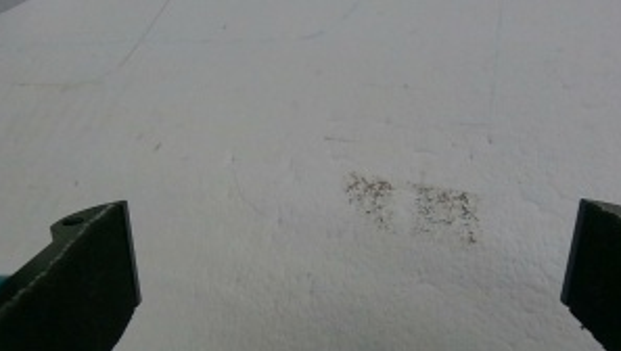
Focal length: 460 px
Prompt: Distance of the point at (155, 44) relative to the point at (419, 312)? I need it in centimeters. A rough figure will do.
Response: approximately 22 cm

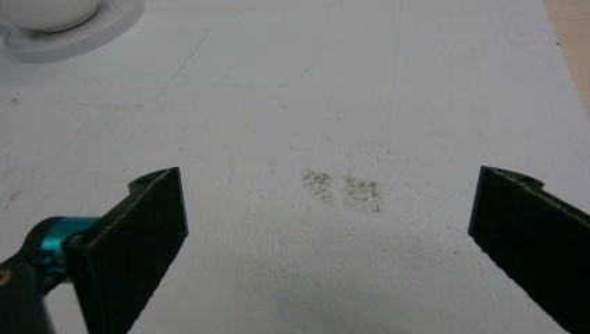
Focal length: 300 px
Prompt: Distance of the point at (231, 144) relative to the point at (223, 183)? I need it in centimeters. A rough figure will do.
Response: approximately 3 cm

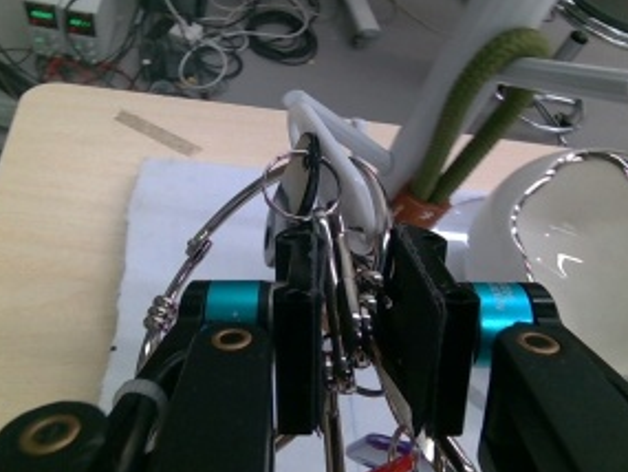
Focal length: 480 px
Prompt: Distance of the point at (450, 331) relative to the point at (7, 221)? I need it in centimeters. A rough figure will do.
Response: approximately 31 cm

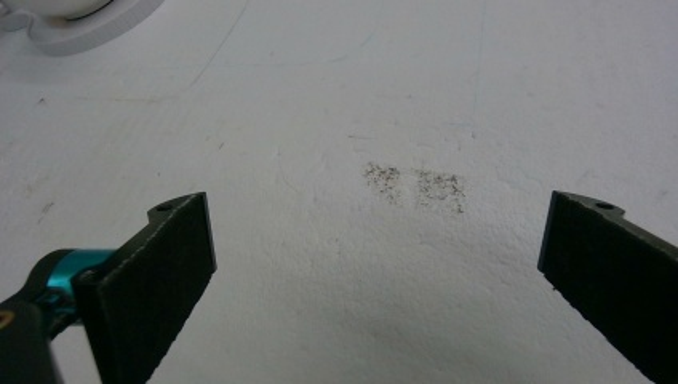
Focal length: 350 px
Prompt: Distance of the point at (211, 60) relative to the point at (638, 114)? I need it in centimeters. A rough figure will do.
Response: approximately 28 cm

